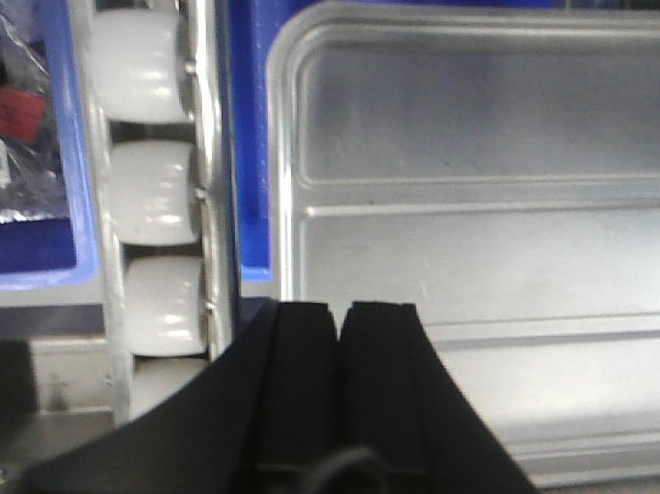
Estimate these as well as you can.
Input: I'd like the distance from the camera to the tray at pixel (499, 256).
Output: 18.2 centimetres
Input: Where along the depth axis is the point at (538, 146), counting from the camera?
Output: 16.9 centimetres
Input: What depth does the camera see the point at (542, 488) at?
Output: 20.5 centimetres
